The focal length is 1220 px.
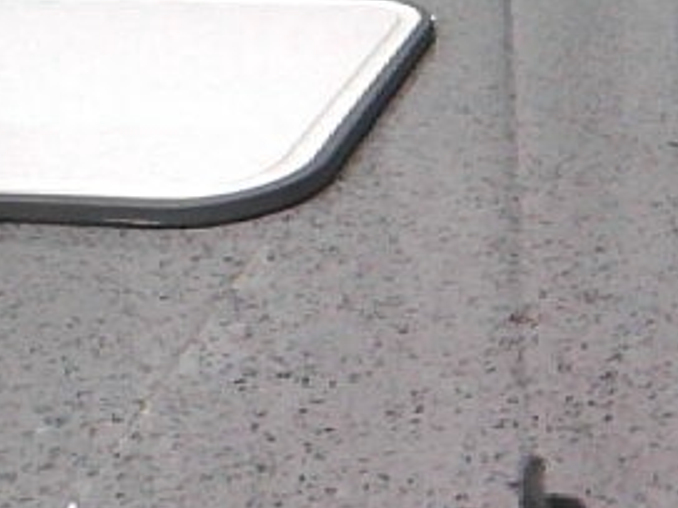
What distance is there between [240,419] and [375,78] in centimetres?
22.4

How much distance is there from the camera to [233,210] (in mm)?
388

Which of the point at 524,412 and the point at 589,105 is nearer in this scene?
the point at 524,412

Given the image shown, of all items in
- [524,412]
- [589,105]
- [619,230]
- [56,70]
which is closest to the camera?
[524,412]

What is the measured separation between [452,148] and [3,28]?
25.3 centimetres

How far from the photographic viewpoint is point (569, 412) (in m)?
0.281

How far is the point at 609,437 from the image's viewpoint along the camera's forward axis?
10.65 inches

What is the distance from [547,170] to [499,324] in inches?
4.19

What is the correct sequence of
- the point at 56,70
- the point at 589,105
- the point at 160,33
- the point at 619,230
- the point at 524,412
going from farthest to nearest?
1. the point at 160,33
2. the point at 56,70
3. the point at 589,105
4. the point at 619,230
5. the point at 524,412

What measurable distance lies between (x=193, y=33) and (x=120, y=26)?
38 mm

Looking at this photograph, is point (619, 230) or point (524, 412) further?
point (619, 230)

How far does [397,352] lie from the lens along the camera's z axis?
31.2 centimetres

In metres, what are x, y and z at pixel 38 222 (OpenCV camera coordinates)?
(-0.093, -0.010, 0.402)

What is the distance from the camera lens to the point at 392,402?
0.957ft

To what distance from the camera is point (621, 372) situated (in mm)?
294

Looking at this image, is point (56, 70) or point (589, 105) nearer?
point (589, 105)

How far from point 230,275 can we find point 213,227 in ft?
0.109

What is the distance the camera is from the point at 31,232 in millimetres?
397

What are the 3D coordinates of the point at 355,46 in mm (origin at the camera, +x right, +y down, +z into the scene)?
(7, -88, 525)

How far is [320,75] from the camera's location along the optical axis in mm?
494

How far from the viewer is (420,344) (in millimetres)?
314

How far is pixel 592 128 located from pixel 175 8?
0.789 ft

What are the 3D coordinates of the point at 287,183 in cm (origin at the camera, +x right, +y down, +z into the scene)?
(-1.6, -2.3, 39.6)
